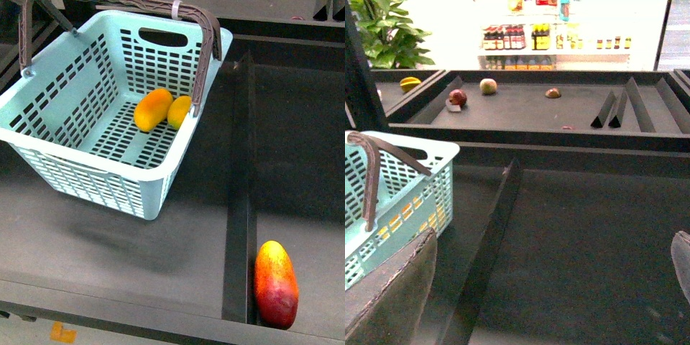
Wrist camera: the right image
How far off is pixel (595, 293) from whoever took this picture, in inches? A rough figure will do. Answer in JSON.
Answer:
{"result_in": 20}
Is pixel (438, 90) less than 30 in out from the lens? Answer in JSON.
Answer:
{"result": false}
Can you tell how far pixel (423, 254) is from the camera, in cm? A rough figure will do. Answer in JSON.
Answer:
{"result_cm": 9}
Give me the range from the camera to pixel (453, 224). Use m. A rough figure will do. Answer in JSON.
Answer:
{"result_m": 0.68}
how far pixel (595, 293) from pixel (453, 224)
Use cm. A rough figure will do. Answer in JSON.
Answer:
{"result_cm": 35}
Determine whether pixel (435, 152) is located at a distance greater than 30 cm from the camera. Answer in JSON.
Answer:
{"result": true}
